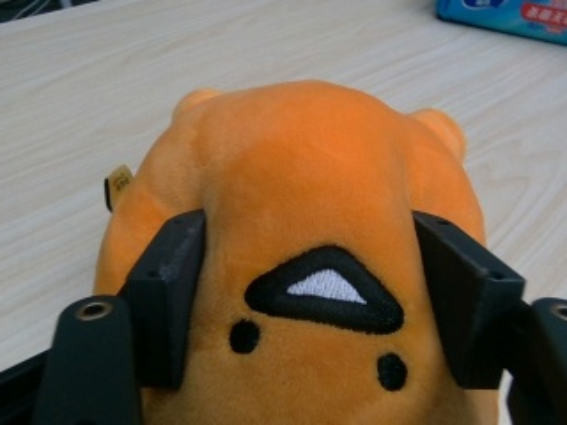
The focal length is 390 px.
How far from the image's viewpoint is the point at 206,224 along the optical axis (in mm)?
89

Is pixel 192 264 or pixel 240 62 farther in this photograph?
pixel 240 62

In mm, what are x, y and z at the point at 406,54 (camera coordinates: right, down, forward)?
(102, -132, 322)

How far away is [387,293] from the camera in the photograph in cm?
7.9

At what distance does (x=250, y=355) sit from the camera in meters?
0.076

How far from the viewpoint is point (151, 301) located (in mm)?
68

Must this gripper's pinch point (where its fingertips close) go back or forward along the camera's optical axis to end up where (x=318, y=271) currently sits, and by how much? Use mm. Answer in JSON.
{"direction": "back", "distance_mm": 34}

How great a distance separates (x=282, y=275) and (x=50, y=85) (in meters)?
0.267

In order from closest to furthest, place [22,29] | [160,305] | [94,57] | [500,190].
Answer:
[160,305] < [500,190] < [94,57] < [22,29]

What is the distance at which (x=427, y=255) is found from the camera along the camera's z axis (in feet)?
0.283

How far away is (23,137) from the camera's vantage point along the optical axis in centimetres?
22.9

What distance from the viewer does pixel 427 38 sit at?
0.342 meters

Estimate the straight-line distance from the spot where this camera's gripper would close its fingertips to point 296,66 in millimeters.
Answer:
222

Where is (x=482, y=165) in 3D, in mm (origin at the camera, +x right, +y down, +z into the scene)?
(123, -29, 241)

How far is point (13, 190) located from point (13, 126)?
0.058 metres

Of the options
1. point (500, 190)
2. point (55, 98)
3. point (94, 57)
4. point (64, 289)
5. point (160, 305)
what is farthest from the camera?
point (94, 57)

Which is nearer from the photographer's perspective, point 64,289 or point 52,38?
point 64,289

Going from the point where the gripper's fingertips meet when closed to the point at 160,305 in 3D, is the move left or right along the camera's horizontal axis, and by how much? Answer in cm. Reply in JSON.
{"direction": "left", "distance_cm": 2.8}

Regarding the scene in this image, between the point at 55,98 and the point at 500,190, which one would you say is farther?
the point at 55,98

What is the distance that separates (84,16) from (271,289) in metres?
0.358

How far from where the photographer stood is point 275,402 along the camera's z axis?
0.237ft

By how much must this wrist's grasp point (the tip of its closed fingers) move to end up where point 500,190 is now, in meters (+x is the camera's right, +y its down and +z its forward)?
(0.121, -0.021, 0.114)

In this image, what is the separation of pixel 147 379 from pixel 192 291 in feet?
0.061

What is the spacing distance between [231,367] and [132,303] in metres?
0.024

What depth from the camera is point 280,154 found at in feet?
0.281

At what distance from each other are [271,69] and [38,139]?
16.8 centimetres

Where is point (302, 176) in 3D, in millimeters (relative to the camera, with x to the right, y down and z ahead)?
(4, -8, 83)
